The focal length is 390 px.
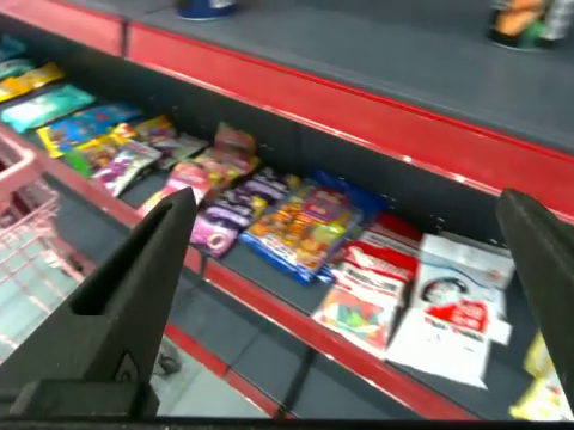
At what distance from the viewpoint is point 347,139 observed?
0.31 m

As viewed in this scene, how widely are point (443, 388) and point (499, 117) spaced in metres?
0.41

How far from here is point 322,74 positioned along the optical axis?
0.31 metres

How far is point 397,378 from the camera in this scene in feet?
1.82

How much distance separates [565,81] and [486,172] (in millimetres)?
127

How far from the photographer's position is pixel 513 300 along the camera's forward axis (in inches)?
24.75

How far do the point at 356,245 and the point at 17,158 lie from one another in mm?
568

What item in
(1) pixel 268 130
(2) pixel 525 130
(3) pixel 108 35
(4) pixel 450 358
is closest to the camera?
(2) pixel 525 130

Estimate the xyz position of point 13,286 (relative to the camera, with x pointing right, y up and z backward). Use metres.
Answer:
(-0.882, -0.231, -1.365)

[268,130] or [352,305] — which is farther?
[268,130]

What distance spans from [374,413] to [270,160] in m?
0.63

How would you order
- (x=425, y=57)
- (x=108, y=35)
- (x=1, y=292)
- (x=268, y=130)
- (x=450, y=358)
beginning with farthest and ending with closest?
(x=1, y=292) → (x=268, y=130) → (x=450, y=358) → (x=108, y=35) → (x=425, y=57)

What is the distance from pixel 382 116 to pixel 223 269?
0.49 metres

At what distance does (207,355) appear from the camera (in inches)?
41.34

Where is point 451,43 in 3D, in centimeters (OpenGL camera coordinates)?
(15.7, 16.4, -36.8)

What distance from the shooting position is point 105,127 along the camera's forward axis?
105.8 cm

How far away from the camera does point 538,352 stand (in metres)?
0.55

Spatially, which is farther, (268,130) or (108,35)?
(268,130)

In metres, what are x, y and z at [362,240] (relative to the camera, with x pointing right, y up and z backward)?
(0.140, -0.047, -0.715)

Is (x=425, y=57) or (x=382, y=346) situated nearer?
(x=425, y=57)

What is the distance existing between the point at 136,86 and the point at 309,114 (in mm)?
932

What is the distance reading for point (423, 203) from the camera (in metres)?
0.73

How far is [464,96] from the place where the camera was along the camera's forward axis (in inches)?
11.17
